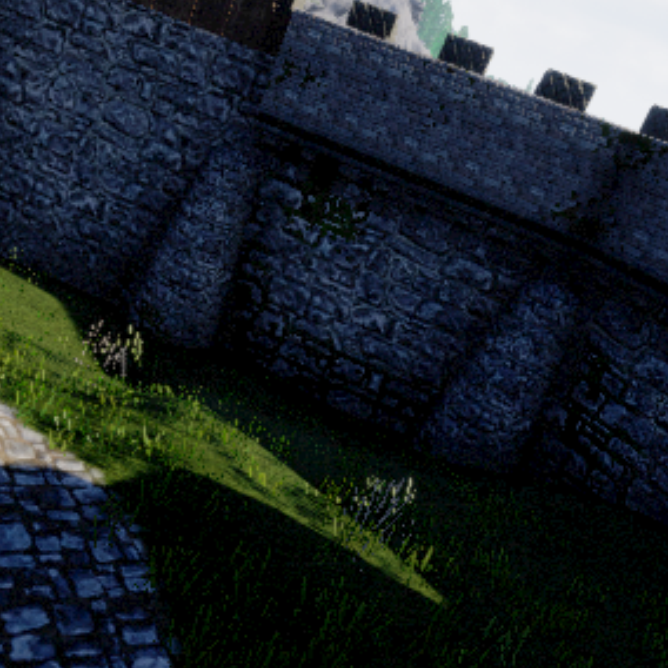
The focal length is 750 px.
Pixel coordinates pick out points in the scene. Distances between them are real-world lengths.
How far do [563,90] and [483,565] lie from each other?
13.8m

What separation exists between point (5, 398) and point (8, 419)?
2.68 ft

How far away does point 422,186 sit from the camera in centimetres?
1786

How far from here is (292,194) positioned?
61.7 feet

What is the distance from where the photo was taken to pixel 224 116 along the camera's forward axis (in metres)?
18.5

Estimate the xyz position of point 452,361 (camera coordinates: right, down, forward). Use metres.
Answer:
(2.84, 0.52, 19.29)

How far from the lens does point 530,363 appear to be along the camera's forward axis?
17703 millimetres

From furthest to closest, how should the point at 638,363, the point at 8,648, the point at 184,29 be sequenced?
the point at 184,29, the point at 638,363, the point at 8,648

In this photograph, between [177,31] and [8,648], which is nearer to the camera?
[8,648]

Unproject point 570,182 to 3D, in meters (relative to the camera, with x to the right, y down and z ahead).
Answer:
(5.17, -3.49, 17.11)

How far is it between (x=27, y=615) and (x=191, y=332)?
11913mm

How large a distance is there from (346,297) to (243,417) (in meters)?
5.33

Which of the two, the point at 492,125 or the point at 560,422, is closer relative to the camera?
the point at 492,125

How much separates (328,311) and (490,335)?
4.03 m

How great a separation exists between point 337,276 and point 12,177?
9.61 meters

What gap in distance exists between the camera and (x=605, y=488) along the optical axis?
17281mm

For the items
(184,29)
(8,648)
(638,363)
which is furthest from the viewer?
(184,29)

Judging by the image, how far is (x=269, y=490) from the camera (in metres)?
11.4

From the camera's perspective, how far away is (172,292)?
60.6 ft

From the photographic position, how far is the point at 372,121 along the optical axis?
1747 cm

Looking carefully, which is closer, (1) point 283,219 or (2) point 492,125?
(2) point 492,125

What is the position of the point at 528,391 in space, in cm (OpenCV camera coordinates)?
(425, 114, 1777)

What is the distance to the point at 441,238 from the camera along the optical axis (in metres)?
18.5
